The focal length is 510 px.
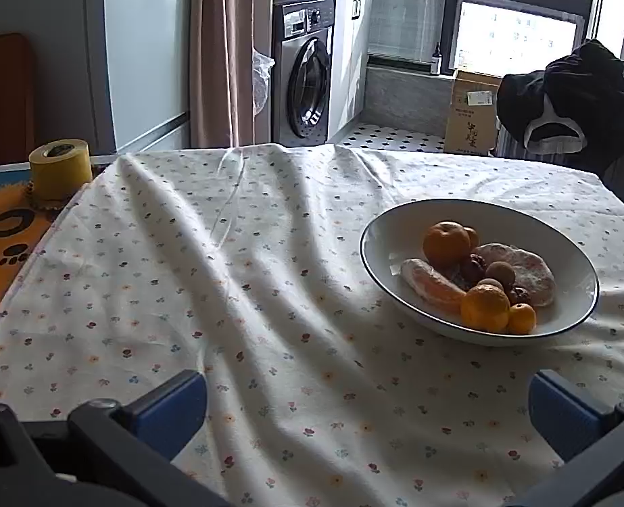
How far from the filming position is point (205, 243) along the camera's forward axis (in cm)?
45.9

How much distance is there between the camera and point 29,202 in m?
0.551

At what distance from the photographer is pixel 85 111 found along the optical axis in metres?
1.025

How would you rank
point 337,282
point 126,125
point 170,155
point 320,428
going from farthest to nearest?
point 126,125, point 170,155, point 337,282, point 320,428

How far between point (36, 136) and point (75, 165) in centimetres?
68.4

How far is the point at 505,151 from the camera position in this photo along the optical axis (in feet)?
4.588

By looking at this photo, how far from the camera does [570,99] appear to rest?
119.2 centimetres

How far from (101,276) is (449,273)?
1.021 ft

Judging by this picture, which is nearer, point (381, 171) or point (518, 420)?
point (518, 420)

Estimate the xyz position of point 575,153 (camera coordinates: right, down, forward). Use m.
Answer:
(0.730, -0.283, 1.248)

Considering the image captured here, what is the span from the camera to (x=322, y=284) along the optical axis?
0.420 meters

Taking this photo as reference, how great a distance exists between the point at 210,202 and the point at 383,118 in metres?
2.629

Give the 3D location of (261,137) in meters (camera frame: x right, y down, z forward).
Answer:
(-0.190, -0.423, 1.809)

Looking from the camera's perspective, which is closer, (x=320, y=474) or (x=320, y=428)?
(x=320, y=474)

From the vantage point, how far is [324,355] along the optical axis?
1.154 ft

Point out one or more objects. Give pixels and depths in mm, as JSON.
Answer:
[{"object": "flowered tablecloth", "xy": [172, 277], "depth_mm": 426}, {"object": "white bowl", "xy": [570, 264], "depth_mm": 410}, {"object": "brown carton", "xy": [472, 112], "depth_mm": 2467}]

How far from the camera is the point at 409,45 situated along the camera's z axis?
9.359ft

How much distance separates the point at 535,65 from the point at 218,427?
296.7 cm
